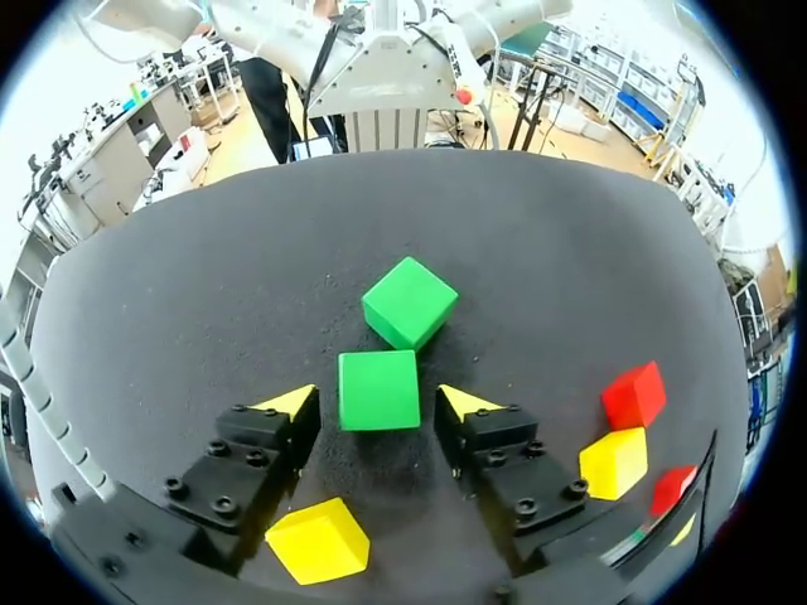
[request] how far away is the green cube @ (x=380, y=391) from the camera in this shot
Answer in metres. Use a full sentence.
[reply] In this image, the depth of the green cube @ (x=380, y=391) is roughly 0.093 metres.
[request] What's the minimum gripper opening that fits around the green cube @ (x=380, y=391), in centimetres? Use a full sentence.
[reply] The green cube @ (x=380, y=391) is approximately 2.9 centimetres in width.
